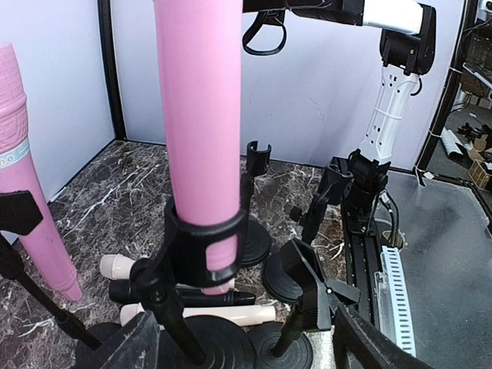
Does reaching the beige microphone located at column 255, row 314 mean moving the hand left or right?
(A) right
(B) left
A
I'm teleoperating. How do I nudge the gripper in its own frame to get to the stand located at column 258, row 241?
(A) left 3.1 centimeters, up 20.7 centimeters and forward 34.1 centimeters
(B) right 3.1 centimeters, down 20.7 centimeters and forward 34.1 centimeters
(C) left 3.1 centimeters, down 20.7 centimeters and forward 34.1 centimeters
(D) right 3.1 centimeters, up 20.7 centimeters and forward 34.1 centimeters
B
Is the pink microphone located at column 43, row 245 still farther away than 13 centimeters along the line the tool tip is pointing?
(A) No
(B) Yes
A
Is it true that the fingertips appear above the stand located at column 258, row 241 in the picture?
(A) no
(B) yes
A
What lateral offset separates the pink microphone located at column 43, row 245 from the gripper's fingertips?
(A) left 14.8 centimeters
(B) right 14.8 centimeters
A
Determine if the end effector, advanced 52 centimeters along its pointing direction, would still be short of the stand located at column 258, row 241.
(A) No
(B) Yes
A
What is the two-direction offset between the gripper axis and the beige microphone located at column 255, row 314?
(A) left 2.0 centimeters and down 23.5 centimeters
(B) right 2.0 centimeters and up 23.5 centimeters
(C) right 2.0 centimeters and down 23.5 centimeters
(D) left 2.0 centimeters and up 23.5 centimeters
C
